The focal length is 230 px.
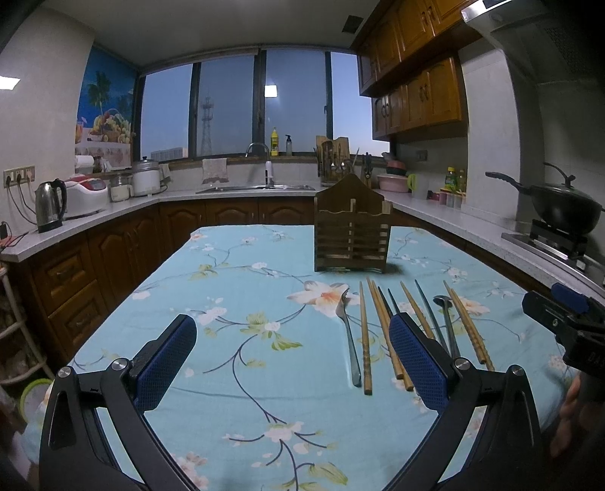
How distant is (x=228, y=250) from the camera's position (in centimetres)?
55.2

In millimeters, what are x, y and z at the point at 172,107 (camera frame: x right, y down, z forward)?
(-1200, -1425, 1824)

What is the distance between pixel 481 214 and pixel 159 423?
119.7 cm

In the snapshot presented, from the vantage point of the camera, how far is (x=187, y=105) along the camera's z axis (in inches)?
72.24

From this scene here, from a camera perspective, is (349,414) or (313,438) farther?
(349,414)

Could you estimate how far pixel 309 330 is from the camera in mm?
277

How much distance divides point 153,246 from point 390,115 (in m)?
1.99

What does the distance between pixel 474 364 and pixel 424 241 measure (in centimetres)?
50.9

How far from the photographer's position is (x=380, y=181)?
5.824 ft

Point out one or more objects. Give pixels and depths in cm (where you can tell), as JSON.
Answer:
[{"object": "sink", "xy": [257, 187]}, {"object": "black wok", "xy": [564, 207]}, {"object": "kettle", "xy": [50, 206]}, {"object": "light blue floral cloth", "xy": [234, 302], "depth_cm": 33.5}, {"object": "metal spoon", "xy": [446, 321], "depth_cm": 26.8}, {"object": "metal fork", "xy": [349, 332], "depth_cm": 26.9}]

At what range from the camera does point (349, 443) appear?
129mm

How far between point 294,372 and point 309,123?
2187 millimetres

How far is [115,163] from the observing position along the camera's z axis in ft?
5.31

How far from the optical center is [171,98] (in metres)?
1.79

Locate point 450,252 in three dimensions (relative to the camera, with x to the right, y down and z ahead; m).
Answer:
(0.438, 0.012, 0.534)

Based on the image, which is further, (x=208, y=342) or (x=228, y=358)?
(x=208, y=342)

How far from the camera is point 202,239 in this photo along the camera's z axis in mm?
639
